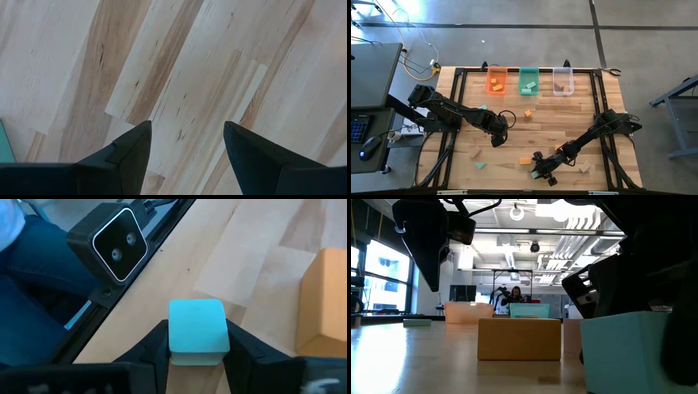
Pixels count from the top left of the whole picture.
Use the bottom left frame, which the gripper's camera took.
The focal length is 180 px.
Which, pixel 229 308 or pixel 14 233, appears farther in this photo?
pixel 14 233

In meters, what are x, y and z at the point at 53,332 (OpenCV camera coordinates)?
(-0.301, 0.085, 0.425)

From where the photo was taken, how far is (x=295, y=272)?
133 mm

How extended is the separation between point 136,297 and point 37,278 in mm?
484

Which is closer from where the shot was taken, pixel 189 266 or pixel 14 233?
pixel 189 266

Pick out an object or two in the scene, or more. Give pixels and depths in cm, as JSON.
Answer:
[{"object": "teal block", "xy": [197, 332], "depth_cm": 9.0}]

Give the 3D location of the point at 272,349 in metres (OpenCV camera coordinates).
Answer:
(0.037, 0.020, 0.068)

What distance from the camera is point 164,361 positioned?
0.087 m

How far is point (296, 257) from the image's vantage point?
14.1 centimetres

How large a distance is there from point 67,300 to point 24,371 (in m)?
0.622

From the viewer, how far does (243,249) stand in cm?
15.5

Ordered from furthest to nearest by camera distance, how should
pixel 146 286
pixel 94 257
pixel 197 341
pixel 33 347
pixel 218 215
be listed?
pixel 33 347 → pixel 218 215 → pixel 146 286 → pixel 94 257 → pixel 197 341

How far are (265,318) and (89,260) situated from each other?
0.125 metres

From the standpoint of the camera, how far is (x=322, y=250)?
0.108 m

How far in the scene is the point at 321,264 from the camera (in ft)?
0.338

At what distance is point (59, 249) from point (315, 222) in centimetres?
53.8

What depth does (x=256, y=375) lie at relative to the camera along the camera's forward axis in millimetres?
61

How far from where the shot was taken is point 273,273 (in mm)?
136
